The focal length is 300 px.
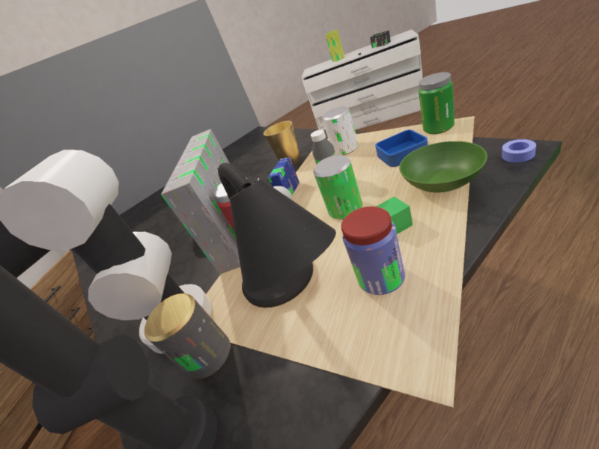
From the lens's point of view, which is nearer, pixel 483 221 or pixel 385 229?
pixel 385 229

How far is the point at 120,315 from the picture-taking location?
1.459ft

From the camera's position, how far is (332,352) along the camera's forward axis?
0.401 meters

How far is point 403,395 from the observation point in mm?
888

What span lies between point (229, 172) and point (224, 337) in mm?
262

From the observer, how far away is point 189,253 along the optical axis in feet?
2.372

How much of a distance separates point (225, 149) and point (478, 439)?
4.061 feet

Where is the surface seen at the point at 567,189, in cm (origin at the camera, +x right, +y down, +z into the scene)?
(111.6, -14.5, 126.1)

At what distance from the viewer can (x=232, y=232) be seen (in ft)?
2.022

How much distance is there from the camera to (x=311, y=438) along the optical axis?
0.334m

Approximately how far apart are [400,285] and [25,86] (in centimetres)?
111.5

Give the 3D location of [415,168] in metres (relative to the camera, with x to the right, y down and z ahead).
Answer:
(0.239, -0.115, 0.627)

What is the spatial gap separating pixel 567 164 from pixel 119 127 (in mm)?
1855

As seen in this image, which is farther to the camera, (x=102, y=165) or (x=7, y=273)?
(x=102, y=165)

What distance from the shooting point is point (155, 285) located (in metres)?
0.428

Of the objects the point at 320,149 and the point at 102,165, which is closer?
the point at 102,165

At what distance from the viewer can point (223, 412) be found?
391 millimetres
